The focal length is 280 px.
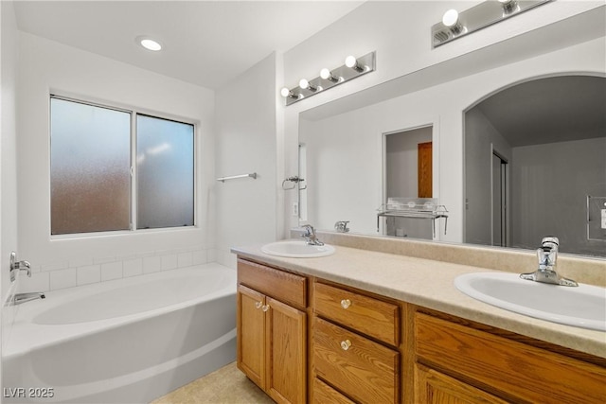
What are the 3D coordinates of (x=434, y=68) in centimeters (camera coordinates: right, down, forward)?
(69, -70, 145)

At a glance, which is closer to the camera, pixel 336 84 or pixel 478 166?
pixel 478 166

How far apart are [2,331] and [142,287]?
1.11m

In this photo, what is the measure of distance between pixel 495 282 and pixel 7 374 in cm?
220

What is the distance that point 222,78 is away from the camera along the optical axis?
2.70m

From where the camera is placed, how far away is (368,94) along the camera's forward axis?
175 cm

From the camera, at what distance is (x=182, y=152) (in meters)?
2.94

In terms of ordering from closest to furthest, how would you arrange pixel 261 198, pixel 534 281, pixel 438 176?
1. pixel 534 281
2. pixel 438 176
3. pixel 261 198

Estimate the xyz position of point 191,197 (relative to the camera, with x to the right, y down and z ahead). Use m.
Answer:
(-1.22, -0.05, 3.01)

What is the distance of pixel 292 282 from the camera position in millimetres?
1398

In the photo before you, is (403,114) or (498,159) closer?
(498,159)

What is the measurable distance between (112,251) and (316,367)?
2.08 metres

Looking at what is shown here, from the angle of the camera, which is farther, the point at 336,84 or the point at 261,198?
the point at 261,198

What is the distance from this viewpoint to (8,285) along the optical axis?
147 centimetres

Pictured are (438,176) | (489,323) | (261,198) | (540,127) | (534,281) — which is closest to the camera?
(489,323)

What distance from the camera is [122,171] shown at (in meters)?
2.55

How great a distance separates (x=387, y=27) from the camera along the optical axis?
1.63m

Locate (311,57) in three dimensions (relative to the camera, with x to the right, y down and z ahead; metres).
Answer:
(0.07, -1.09, 2.08)

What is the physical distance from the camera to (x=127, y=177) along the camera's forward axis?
2574 millimetres

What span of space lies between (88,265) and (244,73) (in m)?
2.15

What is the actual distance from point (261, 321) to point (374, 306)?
809 millimetres

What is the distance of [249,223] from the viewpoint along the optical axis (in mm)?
2533

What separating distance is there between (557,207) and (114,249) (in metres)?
3.00
